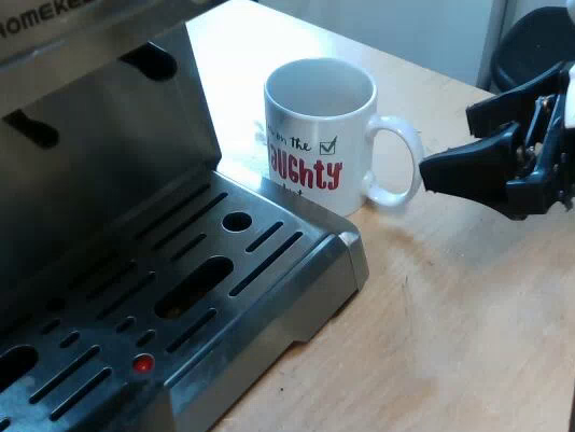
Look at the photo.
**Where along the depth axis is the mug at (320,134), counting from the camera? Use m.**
0.441 m

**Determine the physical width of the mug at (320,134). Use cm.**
10.7 cm

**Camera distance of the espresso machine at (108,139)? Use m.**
0.371 m

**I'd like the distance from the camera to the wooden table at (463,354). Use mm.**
424 mm

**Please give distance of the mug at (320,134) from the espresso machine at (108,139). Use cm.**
13.7 cm

